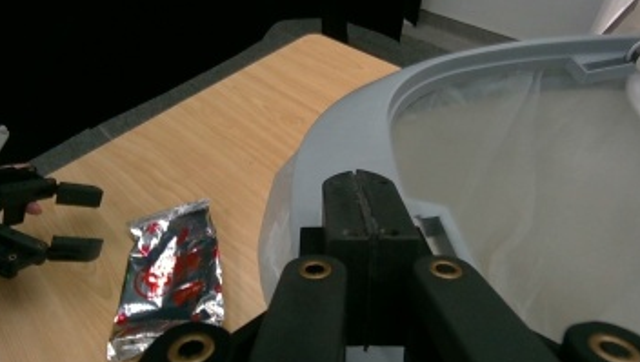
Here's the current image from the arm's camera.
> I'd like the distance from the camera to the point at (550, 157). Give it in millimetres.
224
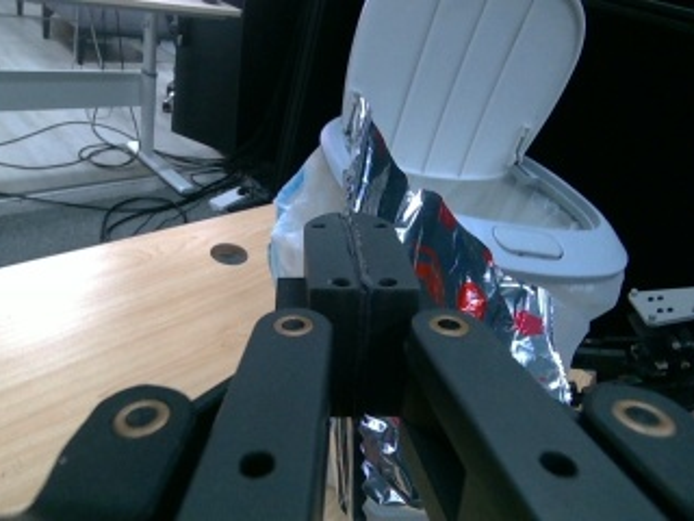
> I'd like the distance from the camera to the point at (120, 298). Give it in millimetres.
490
